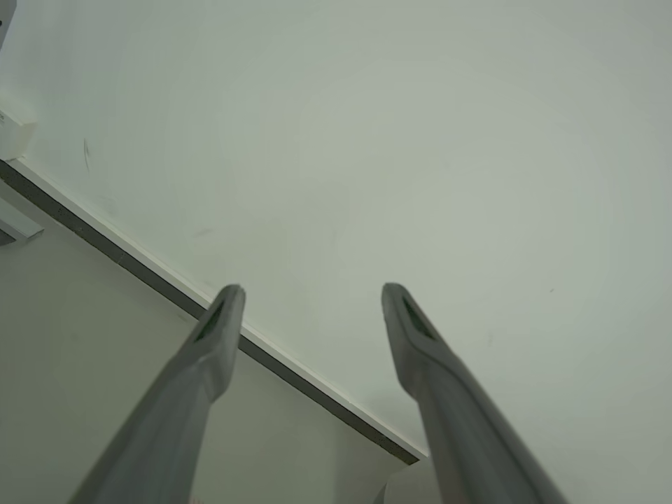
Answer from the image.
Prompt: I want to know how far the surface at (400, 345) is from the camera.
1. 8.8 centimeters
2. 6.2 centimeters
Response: 1

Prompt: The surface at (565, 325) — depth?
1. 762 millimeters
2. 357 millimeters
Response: 1

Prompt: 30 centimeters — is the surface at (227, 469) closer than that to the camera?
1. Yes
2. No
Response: 2

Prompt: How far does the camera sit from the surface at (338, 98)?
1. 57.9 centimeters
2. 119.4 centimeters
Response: 1

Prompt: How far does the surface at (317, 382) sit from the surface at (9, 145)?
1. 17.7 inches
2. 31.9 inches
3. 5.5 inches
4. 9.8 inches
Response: 2

